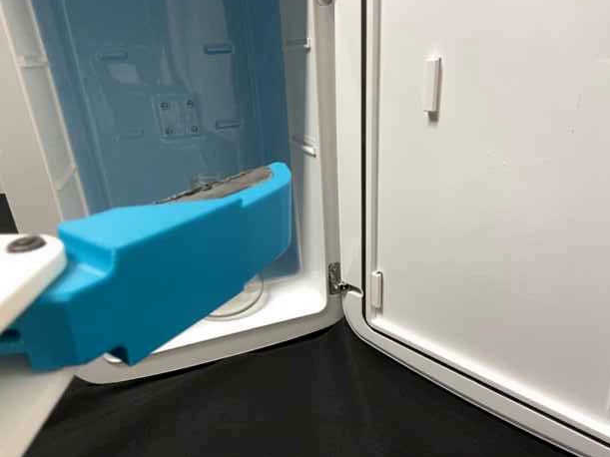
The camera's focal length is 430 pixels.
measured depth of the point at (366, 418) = 342 mm
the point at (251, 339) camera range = 423 mm
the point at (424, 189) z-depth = 318 mm
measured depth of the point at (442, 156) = 300 mm
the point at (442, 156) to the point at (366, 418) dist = 208 mm
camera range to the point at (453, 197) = 303 mm
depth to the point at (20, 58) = 287 mm
